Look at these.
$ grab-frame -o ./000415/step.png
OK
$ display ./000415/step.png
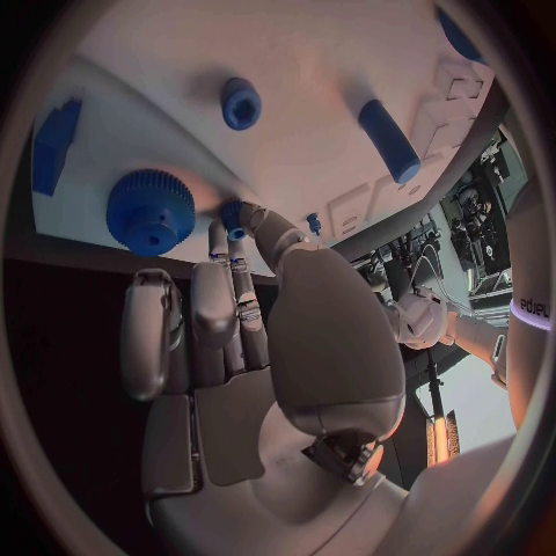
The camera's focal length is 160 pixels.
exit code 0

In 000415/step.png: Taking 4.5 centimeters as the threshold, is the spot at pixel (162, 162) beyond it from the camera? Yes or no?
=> yes
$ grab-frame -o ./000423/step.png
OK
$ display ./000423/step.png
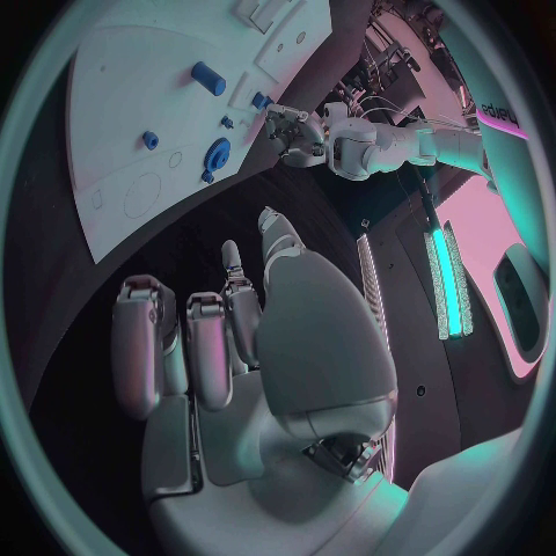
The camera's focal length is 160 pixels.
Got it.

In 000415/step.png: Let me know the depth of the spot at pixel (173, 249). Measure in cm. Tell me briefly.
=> Somewhere near 14 centimeters.
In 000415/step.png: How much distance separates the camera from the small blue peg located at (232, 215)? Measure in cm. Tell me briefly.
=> Estimated at 11 centimeters.
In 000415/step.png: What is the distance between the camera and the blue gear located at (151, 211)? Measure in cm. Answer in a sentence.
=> That's 7 centimeters.
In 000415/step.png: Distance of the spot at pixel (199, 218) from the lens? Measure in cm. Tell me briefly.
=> Around 12 centimeters.
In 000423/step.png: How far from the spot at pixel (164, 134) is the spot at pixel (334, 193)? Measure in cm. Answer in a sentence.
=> They're about 281 centimeters apart.
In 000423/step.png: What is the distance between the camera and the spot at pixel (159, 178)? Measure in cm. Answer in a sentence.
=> The camera is 17 centimeters from the spot at pixel (159, 178).
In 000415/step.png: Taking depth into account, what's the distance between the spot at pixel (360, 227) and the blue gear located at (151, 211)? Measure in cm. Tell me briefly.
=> Close to 30 centimeters.
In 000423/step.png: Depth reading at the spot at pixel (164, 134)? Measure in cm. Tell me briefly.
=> 13 centimeters from the camera.
